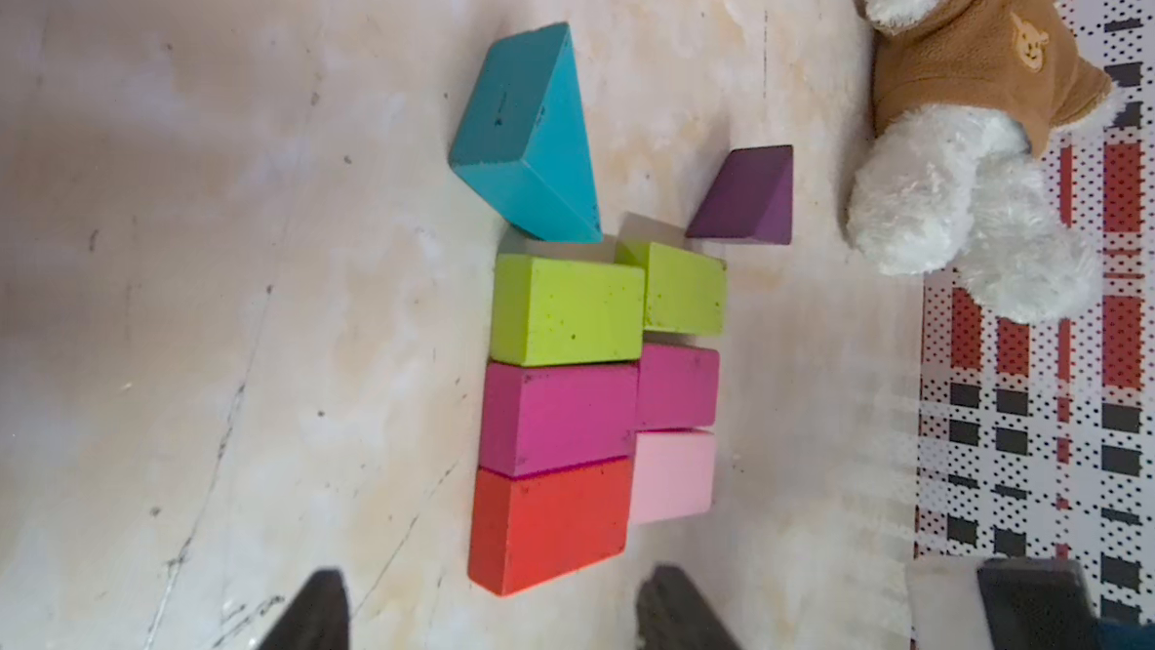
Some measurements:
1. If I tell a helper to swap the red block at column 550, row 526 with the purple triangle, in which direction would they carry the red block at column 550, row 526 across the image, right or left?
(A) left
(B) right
B
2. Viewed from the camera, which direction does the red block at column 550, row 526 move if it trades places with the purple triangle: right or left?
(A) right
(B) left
A
